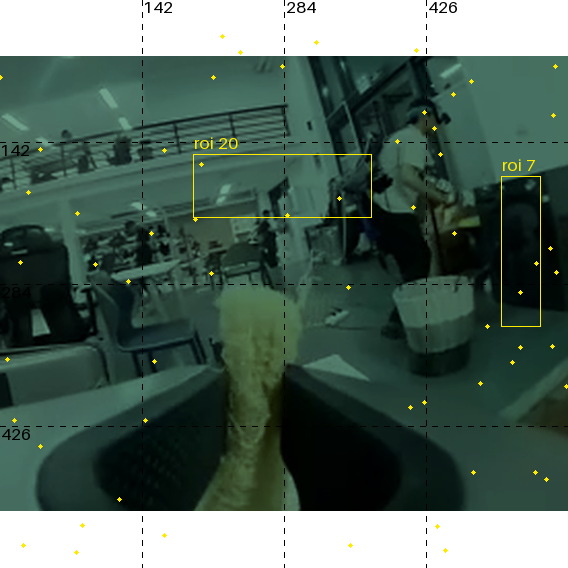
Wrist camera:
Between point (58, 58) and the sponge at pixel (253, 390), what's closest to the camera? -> The sponge at pixel (253, 390)
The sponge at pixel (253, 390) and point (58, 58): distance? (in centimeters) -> 612 centimetres
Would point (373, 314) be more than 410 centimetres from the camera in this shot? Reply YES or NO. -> NO
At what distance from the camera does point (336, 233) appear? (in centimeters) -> 471 centimetres
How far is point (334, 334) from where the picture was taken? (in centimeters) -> 225 centimetres
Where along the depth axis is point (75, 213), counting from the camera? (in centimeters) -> 499 centimetres
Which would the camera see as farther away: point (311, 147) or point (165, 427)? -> Point (311, 147)
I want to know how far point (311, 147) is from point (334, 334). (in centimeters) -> 406 centimetres
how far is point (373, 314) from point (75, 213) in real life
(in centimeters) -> 548 centimetres
